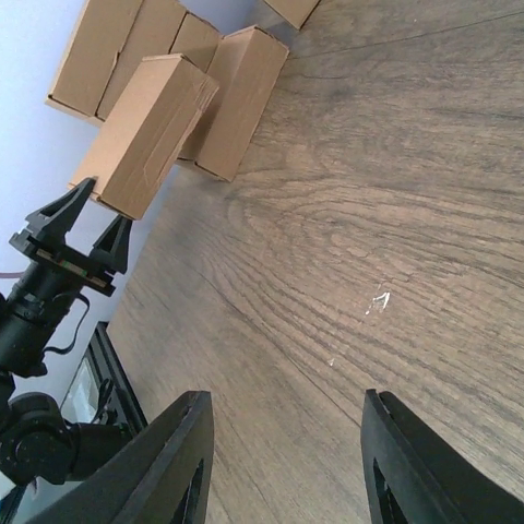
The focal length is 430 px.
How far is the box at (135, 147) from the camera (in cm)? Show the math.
Physical span ~ 17.6 cm
Edges: (103, 203), (187, 61)
Span in the image = sqrt((187 - 103)**2 + (203 - 61)**2) = 165 px
Depth = focal length * physical span / span in the image = 430 * 17.6 / 165 = 45.9 cm
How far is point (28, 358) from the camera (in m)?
0.43
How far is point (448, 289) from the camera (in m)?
0.27
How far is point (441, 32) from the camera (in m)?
0.34
